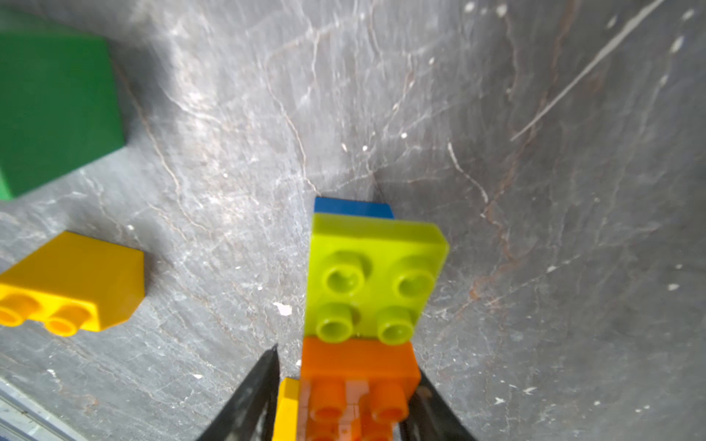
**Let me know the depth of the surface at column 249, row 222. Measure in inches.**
4.2 inches.

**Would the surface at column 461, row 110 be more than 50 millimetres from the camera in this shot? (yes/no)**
Yes.

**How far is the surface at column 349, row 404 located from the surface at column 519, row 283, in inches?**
4.5 inches.

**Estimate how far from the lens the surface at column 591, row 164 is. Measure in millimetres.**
98 millimetres.

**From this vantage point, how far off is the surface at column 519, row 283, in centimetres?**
13.2 centimetres.

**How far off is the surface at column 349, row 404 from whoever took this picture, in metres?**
0.066 metres.

